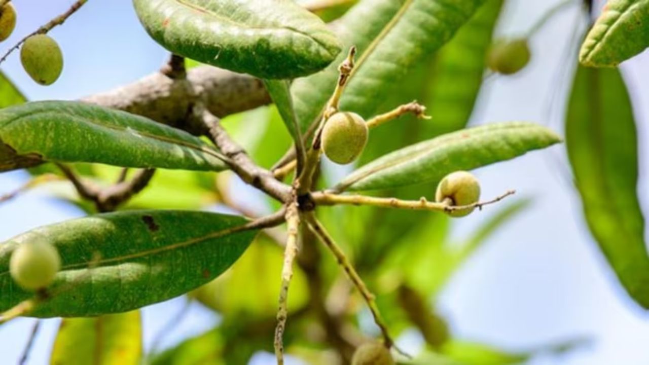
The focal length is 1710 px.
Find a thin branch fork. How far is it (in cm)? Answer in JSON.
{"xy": [396, 202], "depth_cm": 62.3}
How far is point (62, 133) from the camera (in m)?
0.583
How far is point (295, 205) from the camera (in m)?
0.631
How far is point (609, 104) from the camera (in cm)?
91.8
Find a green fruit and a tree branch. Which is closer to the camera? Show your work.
Green fruit: at (344, 137), depth ~ 58.9 cm
Tree branch: at (186, 95), depth ~ 71.7 cm
Depths: 58.9 < 71.7
Closer to the camera: green fruit
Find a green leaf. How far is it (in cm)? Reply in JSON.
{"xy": [449, 155], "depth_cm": 66.6}
